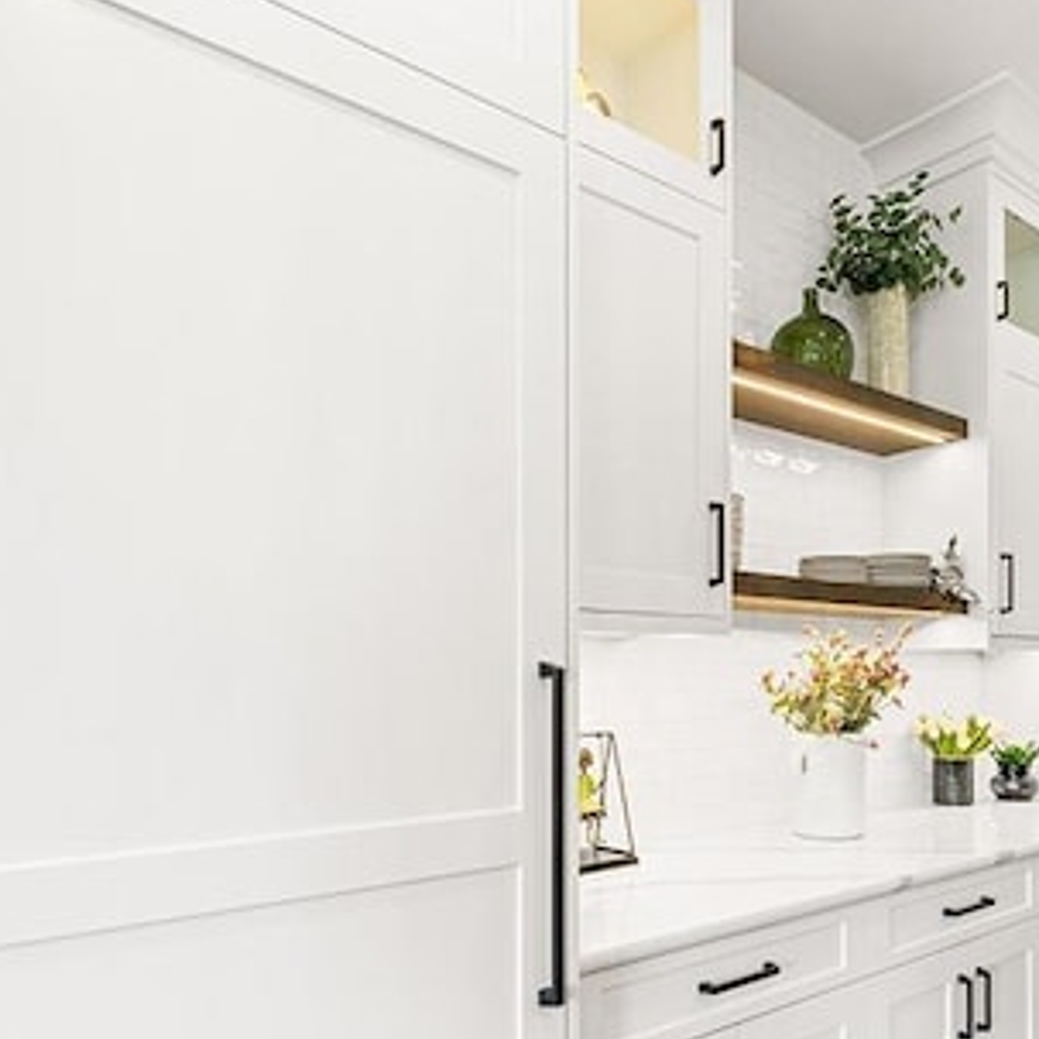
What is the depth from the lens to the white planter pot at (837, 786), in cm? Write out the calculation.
Opposite edges: (834, 735), (829, 840)
Actual span across the view ≈ 25.2 cm
Span in pixels = √((834 − 829)² + (840 − 735)²) = 105 px
Focal length ≈ 1020 px
Distance from the camera = focal length × actual span ÷ span in pixels = 1020 × 25.2 ÷ 105 = 244.8 cm
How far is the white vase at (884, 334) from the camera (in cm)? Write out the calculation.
Opposite edges: (887, 288), (887, 393)
Actual span across the view ≈ 28.8 cm
Span in pixels = 393 − 288 = 105 px
Distance from the camera = focal length × actual span ÷ span in pixels = 1020 × 28.8 ÷ 105 = 279.8 cm
